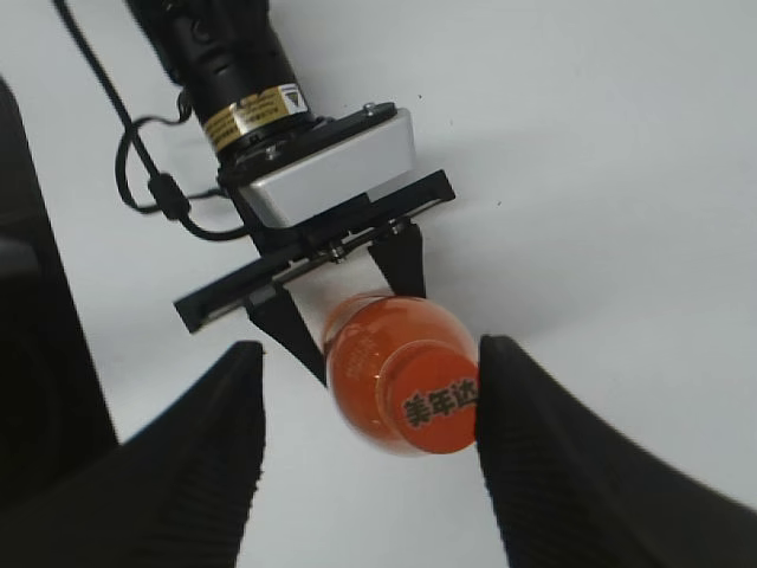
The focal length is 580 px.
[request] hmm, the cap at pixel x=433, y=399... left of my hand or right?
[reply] Right!
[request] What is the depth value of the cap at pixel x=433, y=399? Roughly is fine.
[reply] Roughly 16cm.
